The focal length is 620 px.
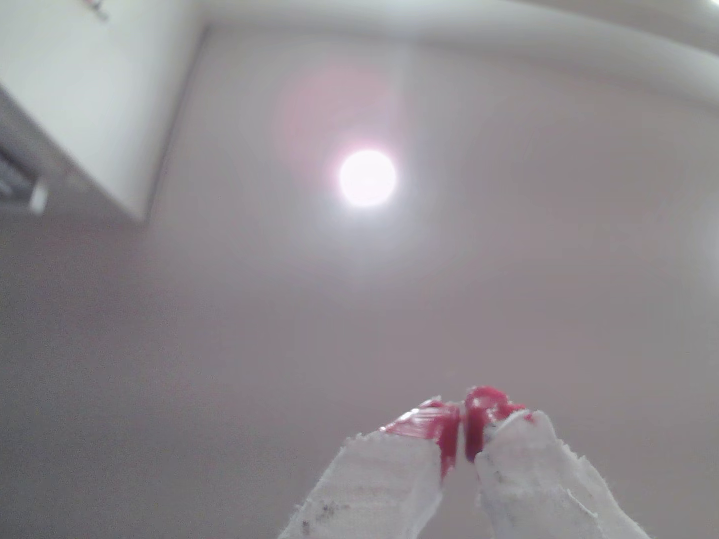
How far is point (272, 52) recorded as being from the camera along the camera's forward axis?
4.642ft

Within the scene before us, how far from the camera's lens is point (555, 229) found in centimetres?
129.4

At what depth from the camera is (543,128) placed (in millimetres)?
1352

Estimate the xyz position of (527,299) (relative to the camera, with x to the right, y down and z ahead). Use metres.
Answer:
(0.350, 0.062, 1.261)

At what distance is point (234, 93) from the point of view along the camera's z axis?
54.74 inches

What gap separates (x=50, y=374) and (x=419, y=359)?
865mm

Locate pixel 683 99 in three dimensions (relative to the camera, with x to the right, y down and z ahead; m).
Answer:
(0.838, -0.457, 1.369)

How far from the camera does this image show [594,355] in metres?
1.23

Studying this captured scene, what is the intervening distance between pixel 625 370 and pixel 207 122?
3.611 ft

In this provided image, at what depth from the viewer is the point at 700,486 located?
1.15 metres

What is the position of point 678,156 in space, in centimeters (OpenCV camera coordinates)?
(78.2, -28.6, 133.1)

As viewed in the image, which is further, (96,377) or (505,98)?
(505,98)

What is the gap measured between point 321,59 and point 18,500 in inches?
53.17

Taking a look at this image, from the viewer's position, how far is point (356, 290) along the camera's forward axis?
4.189 ft

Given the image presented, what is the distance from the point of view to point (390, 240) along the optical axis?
129.9cm

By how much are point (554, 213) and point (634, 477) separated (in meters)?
0.62

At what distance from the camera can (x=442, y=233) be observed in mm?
1299

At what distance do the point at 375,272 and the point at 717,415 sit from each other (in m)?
0.86

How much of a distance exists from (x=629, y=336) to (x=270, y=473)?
2.697 ft

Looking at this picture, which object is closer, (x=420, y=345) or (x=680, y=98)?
(x=420, y=345)

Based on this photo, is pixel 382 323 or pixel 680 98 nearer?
pixel 382 323
